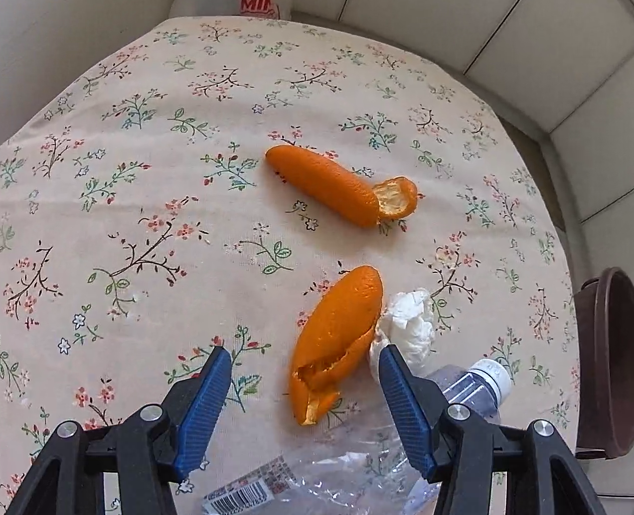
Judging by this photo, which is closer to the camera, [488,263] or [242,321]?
[242,321]

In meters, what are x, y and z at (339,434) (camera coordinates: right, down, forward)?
(0.013, 0.098, 0.151)

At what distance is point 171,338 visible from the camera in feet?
0.486

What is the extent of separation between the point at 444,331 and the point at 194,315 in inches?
6.26

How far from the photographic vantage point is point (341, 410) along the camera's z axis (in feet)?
0.514

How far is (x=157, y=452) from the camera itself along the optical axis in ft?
0.188

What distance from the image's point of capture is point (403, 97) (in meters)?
0.284

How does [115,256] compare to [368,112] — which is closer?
[115,256]

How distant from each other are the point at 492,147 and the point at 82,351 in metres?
0.418

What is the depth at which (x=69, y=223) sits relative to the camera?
153 mm

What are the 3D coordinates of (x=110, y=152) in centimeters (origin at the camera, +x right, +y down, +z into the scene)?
(-15.1, -8.1, 18.0)

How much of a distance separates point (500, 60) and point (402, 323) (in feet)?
3.130

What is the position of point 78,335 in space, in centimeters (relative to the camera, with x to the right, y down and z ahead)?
(-13.6, 4.2, 13.2)

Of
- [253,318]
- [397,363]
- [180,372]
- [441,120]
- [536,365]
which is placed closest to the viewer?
[397,363]

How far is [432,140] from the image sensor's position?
0.872 feet

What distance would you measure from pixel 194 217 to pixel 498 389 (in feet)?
0.678

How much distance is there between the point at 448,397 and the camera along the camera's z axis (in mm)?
131

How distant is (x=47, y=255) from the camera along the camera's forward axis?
0.464 feet

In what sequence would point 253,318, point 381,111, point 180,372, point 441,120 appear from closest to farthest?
point 180,372
point 253,318
point 381,111
point 441,120

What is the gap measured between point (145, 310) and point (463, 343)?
20.5 centimetres

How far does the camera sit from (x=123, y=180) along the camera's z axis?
17.5 centimetres

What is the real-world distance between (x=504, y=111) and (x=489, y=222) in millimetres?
893
